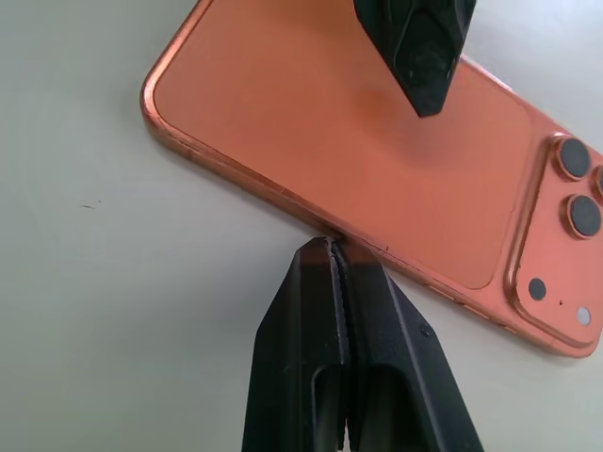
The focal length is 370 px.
[request] Which lies at the greater depth: the point at <461, 307> or the point at <446, 28>? Format: JSON
[reply] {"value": "point at <461, 307>"}
[request] If I'm looking through this camera, how far away is the point at <241, 217>? In cm, please. Format: JSON
[reply] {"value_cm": 9.8}
[request] How far away from the viewer does the point at <301, 175> sit? In cm, please. Format: JSON
[reply] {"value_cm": 9.5}
[request] Say the depth of the point at <515, 299>. In cm, please. Format: JSON
[reply] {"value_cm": 11.0}
